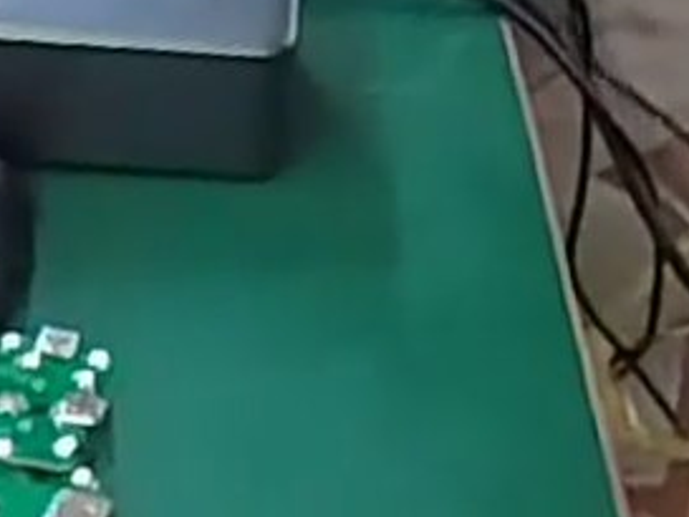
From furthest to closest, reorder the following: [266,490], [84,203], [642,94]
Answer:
[642,94]
[84,203]
[266,490]

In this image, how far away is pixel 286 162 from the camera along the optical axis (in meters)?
0.471

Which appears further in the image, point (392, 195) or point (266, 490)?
point (392, 195)

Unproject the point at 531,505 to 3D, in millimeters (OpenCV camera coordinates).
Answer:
(42, 55, 406)

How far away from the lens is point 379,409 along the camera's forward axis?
16.87 inches

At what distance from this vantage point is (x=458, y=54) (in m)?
0.501

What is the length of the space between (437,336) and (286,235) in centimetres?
4.9

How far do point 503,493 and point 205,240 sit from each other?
4.07 inches

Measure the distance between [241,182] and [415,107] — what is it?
0.055 metres

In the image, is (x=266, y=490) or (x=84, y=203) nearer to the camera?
(x=266, y=490)

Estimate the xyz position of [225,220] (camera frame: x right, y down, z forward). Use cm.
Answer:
(-3.0, -1.0, 46.2)

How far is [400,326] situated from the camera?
0.444 metres

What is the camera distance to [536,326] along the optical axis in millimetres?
443

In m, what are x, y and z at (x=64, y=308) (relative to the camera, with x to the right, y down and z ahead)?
(-0.067, 0.012, 0.440)

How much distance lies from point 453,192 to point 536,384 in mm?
66

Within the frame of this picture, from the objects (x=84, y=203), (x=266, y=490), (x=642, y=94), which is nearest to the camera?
(x=266, y=490)

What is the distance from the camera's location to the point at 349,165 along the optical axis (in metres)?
0.474

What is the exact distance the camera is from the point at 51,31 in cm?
43.1

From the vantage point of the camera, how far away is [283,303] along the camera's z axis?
447 mm

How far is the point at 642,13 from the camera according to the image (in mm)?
750

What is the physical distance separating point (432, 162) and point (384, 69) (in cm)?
3.3

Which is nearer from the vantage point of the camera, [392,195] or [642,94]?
[392,195]

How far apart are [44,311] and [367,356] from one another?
0.256 feet
